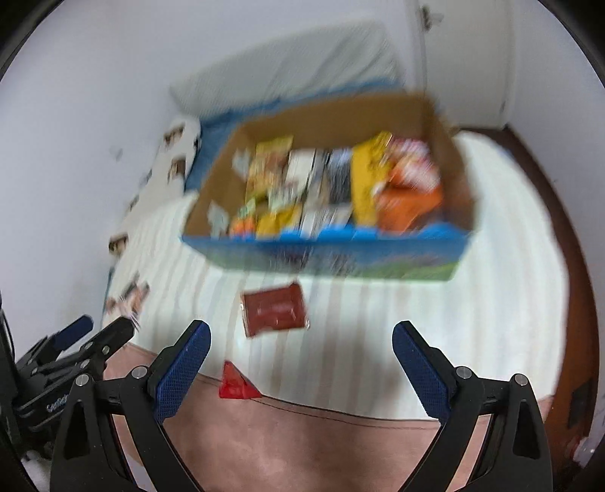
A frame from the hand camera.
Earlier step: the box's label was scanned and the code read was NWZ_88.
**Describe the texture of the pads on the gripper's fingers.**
The pads are blue with a fine, grid-like texture.

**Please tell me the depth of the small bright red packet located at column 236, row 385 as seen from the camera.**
25.9 cm.

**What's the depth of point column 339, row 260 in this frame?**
22.7 cm.

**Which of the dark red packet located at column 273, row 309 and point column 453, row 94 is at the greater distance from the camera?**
Point column 453, row 94.

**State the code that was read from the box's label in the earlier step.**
NWZ_88

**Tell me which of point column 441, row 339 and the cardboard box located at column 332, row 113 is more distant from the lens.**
The cardboard box located at column 332, row 113.

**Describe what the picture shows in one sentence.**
A wrist-camera view shows a two-fingered black gripper over a bed, where an open cardboard box full of colourful packets sits with a dark red packet and a small bright red one lying in front of it.

